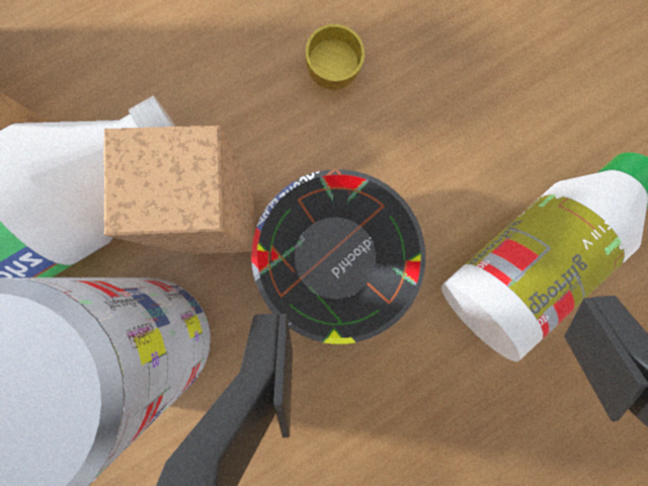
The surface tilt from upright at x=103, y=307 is 0 degrees.
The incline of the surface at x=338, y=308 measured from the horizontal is 49 degrees.
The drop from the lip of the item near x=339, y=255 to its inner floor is 2.5cm.
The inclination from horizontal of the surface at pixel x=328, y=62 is 0 degrees.
